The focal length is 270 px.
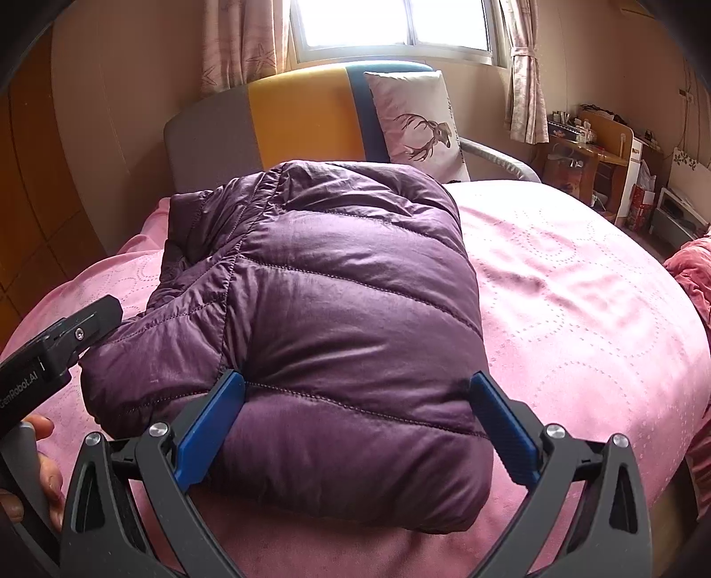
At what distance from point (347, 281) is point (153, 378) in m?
0.107

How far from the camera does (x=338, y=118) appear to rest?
833 millimetres

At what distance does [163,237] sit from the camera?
0.718 metres

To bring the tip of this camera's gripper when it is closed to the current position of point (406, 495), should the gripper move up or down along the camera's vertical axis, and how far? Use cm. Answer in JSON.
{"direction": "down", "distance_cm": 3.8}

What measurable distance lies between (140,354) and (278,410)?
0.085m

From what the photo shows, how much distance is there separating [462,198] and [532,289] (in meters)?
0.190

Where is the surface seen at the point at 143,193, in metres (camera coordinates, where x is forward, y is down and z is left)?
(1.020, -0.551, 1.111)

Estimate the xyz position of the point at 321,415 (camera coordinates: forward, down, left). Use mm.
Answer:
(98, 45, 13)

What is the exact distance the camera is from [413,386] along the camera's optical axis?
0.101m

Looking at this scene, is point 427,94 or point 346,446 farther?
point 427,94

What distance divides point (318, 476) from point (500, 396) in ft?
0.243

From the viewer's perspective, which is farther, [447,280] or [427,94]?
[427,94]

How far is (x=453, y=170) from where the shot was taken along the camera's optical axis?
2.838 feet

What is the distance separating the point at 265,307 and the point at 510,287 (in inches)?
8.67

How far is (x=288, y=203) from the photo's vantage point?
160 millimetres

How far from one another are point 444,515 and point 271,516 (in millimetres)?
99

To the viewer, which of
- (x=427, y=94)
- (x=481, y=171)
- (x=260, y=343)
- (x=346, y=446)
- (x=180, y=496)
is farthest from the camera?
(x=481, y=171)

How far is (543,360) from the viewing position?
0.171 metres

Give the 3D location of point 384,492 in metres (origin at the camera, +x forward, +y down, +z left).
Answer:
(0.084, 0.073, -0.011)

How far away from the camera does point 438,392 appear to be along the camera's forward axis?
10.2 centimetres

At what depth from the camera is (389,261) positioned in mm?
126

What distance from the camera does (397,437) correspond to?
0.091 metres

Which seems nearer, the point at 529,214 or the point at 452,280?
the point at 452,280

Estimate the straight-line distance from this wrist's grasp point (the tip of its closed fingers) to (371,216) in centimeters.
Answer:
8.7

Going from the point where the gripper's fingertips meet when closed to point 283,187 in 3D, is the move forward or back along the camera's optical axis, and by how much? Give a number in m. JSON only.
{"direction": "forward", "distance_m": 0.038}

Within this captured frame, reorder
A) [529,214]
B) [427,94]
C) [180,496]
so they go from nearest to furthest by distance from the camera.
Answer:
[180,496] → [529,214] → [427,94]

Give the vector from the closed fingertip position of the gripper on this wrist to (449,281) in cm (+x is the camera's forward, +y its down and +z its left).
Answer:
(0.0, -4.5, -4.5)
